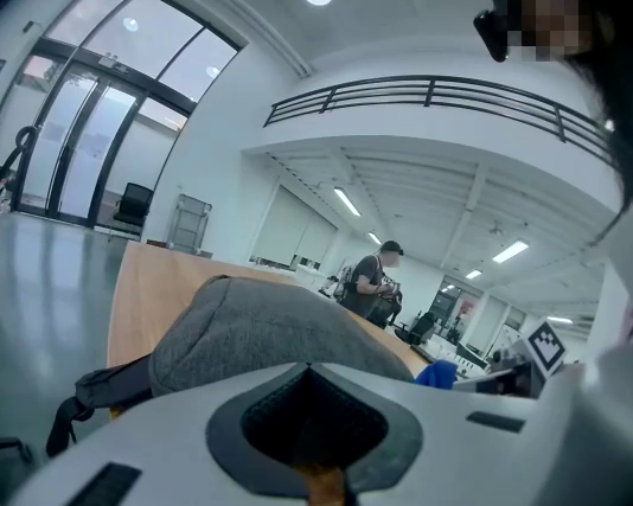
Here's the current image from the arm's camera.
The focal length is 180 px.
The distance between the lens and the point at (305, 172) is 4.12 m.
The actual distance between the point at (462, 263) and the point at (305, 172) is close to 4.98 m.
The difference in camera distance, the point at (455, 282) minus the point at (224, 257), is 1.26 m.
